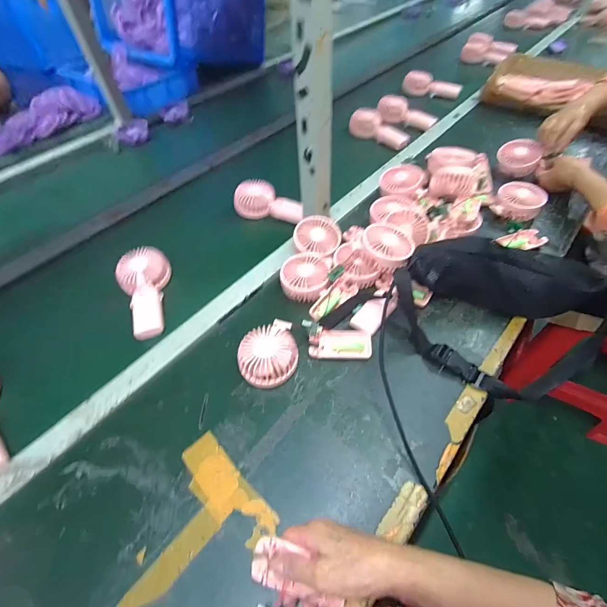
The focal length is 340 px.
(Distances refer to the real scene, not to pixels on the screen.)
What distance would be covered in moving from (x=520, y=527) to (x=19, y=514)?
1.212 m

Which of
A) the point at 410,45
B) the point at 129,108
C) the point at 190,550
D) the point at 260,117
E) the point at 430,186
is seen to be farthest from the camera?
the point at 410,45

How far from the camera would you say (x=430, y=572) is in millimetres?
286

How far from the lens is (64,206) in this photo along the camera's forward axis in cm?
96.9

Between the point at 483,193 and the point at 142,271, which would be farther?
the point at 483,193

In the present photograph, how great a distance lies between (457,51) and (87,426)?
186.5 cm

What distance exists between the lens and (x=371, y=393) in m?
0.491

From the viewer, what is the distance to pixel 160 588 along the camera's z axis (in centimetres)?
36.4

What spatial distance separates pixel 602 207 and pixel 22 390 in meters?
1.044

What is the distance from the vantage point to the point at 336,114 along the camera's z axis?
1087 millimetres

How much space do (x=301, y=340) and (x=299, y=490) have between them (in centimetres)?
22.2

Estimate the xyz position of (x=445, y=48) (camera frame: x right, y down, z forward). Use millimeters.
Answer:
(628, -1123, 1520)

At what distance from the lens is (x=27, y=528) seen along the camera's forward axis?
0.409 meters

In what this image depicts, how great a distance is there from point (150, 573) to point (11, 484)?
0.225 meters

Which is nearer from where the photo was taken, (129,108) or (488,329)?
(488,329)

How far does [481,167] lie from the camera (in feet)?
2.533

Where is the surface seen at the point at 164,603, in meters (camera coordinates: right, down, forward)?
(-0.144, 0.313, 0.357)

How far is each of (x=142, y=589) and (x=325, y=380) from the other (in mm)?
314

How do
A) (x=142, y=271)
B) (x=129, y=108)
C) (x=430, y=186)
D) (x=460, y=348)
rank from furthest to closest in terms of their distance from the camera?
(x=129, y=108) → (x=430, y=186) → (x=142, y=271) → (x=460, y=348)

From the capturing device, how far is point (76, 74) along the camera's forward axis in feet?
4.705

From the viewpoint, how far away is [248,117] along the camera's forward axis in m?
1.291

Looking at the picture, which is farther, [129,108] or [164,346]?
[129,108]

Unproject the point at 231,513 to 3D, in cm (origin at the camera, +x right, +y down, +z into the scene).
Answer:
(-8.5, 24.7, 40.3)
